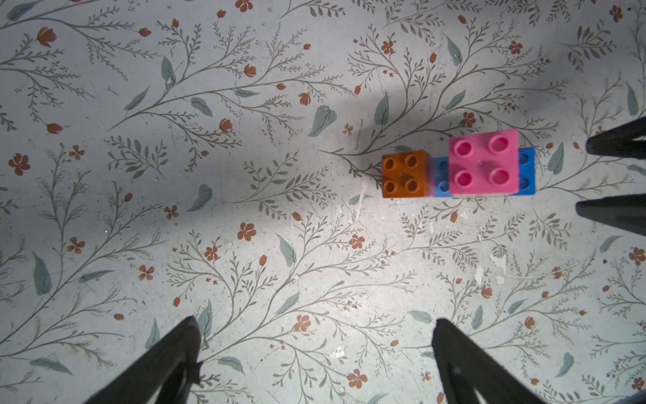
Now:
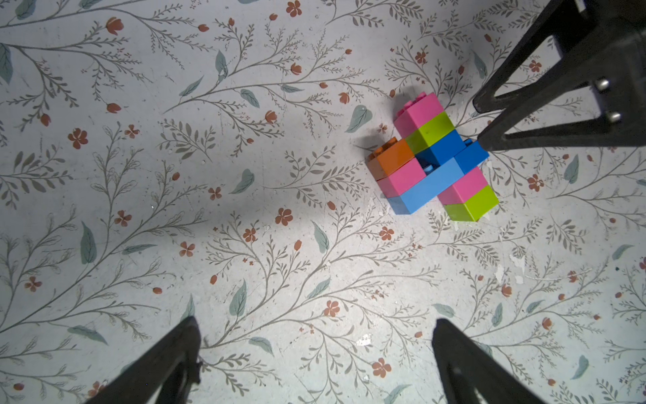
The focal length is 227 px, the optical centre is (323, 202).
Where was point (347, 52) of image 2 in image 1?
[306, 47]
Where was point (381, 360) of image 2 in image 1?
[356, 371]
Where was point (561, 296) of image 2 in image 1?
[545, 294]
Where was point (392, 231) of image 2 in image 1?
[362, 239]
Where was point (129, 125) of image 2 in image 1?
[73, 146]
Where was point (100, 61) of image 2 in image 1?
[35, 78]
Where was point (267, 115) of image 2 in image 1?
[222, 124]
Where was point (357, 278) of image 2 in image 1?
[327, 290]
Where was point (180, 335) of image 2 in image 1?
on the gripper
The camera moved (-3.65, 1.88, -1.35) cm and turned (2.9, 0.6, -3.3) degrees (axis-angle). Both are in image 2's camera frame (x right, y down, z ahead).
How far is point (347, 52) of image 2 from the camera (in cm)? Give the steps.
Match in image 1: (306, 47)
Lens distortion: small, but non-square pixels can throw off triangulation
Estimated depth ≈ 23.7 cm
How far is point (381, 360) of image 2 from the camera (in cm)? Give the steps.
Match in image 1: (356, 371)
Lens distortion: small, but non-square pixels can throw off triangulation
Estimated depth ≈ 22.4 cm
